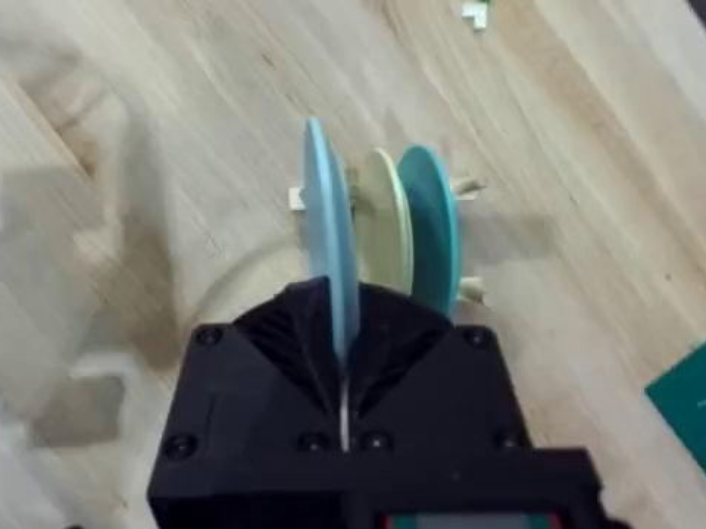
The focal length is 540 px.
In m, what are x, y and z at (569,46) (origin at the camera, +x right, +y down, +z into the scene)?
(0.150, -0.152, 0.375)

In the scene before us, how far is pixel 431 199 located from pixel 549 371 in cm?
18.5

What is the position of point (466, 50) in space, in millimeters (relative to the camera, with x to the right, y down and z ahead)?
(79, -148, 372)

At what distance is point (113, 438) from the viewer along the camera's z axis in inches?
14.71

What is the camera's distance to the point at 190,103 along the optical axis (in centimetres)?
36.4

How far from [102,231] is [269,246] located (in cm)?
11.5

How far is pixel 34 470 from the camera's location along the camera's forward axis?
14.66 inches

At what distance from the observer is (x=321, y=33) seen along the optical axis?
0.366m

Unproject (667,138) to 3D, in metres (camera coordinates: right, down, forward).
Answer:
(0.220, -0.089, 0.382)

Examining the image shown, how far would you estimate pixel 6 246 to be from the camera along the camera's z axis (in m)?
0.362

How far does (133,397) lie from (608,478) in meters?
0.342

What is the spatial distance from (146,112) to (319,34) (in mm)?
130

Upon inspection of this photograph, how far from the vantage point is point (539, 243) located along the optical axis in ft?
1.250

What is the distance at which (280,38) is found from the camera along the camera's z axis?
0.365m

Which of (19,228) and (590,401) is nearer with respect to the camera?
(19,228)

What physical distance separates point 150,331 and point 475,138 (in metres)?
0.262

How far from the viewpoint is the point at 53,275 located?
36.5 cm

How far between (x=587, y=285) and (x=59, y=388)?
0.376 m

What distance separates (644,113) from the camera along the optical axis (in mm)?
380
